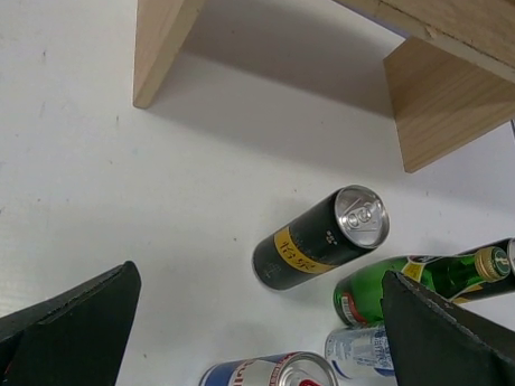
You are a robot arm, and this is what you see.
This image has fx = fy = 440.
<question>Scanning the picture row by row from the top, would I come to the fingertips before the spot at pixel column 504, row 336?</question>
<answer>Yes.</answer>
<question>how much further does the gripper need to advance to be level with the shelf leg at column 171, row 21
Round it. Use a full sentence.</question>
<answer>In the gripper's forward direction, the gap from the tips to the shelf leg at column 171, row 21 measures 0.26 m.</answer>
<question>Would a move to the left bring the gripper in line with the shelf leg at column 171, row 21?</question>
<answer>yes</answer>
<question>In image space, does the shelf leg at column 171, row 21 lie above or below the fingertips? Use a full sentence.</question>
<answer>In the shot, the shelf leg at column 171, row 21 is above the fingertips.</answer>
